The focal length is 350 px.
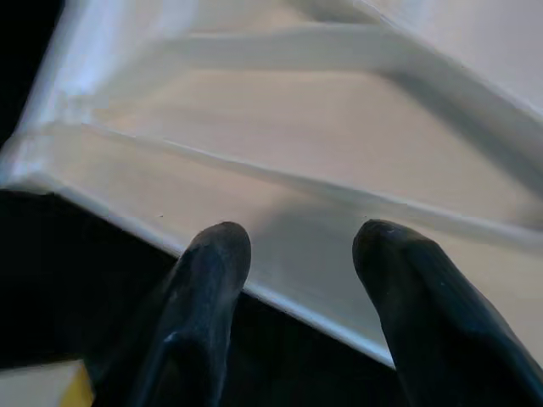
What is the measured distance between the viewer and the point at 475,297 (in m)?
0.062

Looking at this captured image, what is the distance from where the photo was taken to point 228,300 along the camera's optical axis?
0.241 feet

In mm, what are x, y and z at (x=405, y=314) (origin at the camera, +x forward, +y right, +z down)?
(71, 27, 23)

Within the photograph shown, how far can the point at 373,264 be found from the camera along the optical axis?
0.292 feet

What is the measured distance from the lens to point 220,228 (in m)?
0.095

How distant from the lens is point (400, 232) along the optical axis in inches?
3.34

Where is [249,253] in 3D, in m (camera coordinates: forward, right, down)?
(0.099, -0.007, 0.015)

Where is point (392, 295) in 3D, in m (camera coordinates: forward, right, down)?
(0.077, 0.027, 0.021)

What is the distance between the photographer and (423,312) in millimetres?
65

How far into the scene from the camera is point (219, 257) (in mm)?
76

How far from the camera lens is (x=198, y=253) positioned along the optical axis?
0.242 feet

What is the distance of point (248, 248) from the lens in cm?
9.8
